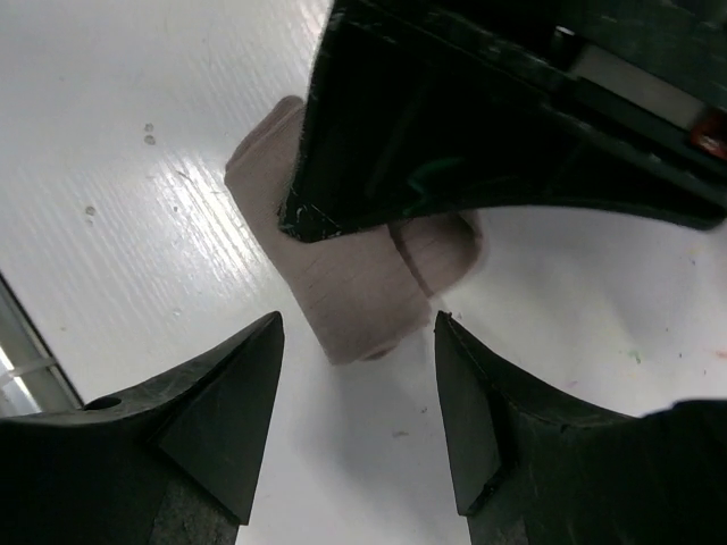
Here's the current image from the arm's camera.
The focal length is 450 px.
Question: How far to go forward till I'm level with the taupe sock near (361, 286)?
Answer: Around 2.5cm to go.

